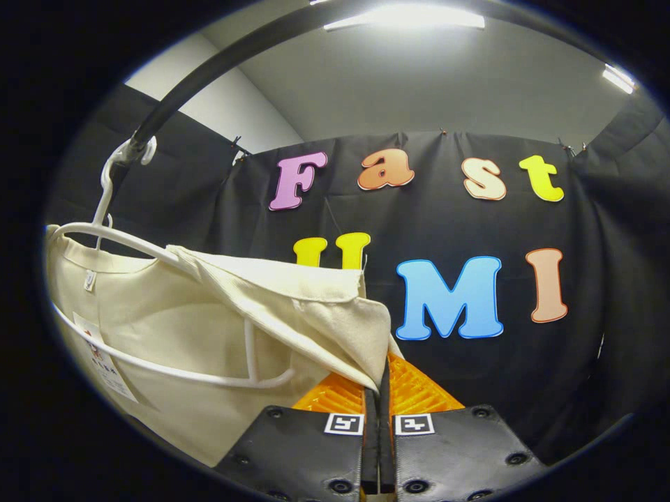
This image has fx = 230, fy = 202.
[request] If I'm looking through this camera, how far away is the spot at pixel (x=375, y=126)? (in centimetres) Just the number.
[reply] 240.5
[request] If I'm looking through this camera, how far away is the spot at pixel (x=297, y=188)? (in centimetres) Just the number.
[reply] 109.0
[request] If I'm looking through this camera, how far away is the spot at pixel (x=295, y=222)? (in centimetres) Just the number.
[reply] 102.0
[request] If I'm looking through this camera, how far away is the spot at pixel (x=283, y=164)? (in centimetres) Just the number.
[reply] 116.4
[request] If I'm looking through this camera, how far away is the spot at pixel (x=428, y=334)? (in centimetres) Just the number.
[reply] 64.9
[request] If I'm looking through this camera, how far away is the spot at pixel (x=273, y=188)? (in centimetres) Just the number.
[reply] 114.0
